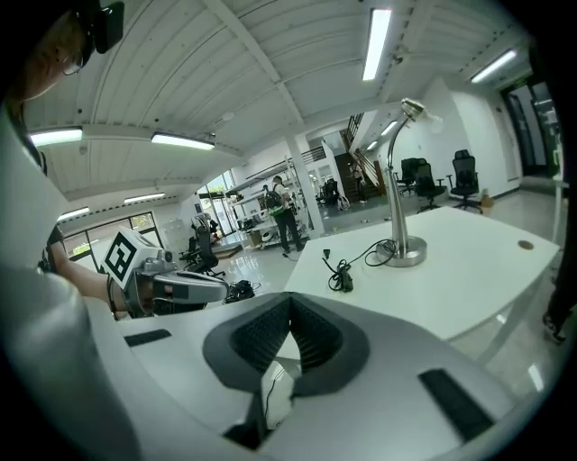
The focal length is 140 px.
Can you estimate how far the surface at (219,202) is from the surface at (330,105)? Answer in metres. 4.76
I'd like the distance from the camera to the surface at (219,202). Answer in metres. 4.90
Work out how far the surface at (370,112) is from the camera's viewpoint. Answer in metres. 2.71
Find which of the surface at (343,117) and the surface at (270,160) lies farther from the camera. surface at (270,160)
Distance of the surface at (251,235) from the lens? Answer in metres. 3.50
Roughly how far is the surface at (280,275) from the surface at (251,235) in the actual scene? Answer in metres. 1.78
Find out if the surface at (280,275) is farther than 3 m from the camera No
